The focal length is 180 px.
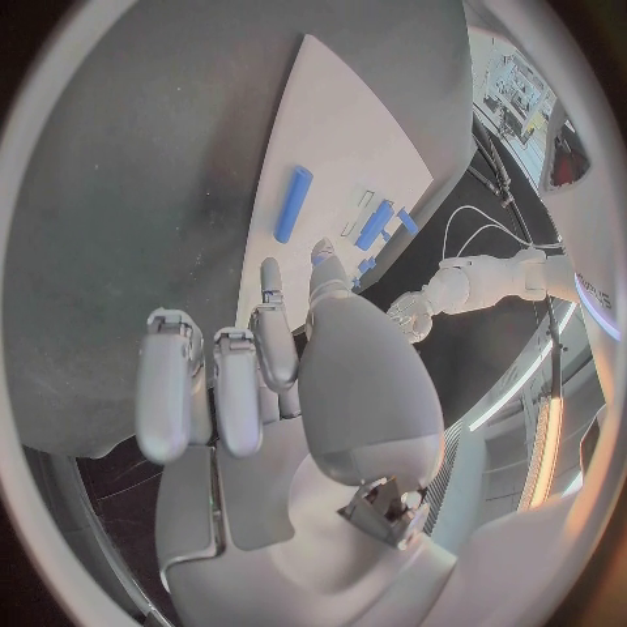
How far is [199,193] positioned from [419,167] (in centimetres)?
31.3

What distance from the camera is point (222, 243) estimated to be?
12.3cm

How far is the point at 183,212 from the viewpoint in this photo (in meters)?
0.083

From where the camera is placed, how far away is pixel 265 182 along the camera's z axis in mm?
104

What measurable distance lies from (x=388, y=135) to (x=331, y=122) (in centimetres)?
8.2

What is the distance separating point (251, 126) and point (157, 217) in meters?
0.066

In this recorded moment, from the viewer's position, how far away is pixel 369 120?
0.350ft

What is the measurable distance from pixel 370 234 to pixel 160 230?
0.225 meters

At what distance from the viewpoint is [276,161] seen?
0.097m

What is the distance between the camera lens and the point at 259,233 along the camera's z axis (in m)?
0.135

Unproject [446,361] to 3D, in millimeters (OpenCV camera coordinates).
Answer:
(832, 234, 848)

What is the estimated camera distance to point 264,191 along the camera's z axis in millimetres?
109

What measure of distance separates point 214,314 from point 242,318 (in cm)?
4.8

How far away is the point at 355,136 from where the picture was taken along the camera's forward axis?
0.374ft

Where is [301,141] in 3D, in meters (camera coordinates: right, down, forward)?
(-0.004, -0.090, 0.095)

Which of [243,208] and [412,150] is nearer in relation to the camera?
[243,208]

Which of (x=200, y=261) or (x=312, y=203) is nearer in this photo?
(x=200, y=261)

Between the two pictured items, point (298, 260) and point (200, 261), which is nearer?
point (200, 261)

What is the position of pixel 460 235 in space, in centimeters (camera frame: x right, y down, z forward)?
(66.4, -26.7, 56.4)

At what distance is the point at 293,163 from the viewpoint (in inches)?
4.14

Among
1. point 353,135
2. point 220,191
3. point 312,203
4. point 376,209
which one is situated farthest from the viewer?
point 376,209

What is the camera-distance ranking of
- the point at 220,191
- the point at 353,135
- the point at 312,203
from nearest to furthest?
the point at 220,191 → the point at 353,135 → the point at 312,203

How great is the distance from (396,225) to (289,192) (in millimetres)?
326
